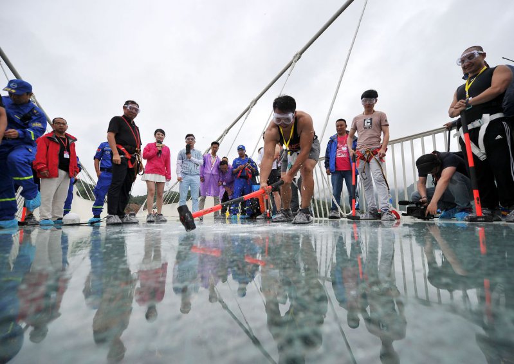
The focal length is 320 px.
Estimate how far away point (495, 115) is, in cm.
340.1
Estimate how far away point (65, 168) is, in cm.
458.7
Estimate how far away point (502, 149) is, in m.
3.317
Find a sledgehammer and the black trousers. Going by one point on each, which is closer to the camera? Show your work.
Sledgehammer: pixel (191, 217), depth ≈ 258.0 cm
Black trousers: pixel (119, 188), depth ≈ 432.8 cm
Depths: 258.0 < 432.8
Closer: sledgehammer
